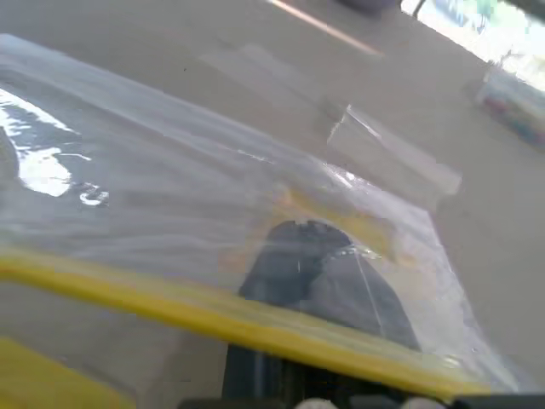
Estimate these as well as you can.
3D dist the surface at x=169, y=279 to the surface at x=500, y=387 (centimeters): 11.4
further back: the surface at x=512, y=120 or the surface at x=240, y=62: surface at x=512, y=120
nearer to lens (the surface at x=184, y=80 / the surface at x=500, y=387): surface at x=500, y=387
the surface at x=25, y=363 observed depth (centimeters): 8.8
